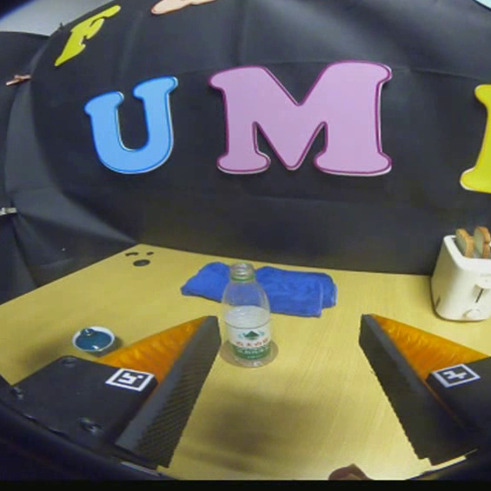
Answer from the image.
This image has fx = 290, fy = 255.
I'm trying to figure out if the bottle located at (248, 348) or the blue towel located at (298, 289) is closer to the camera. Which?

bottle

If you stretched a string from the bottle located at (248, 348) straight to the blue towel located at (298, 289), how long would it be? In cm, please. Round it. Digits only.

28

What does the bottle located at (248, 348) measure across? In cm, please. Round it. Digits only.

6

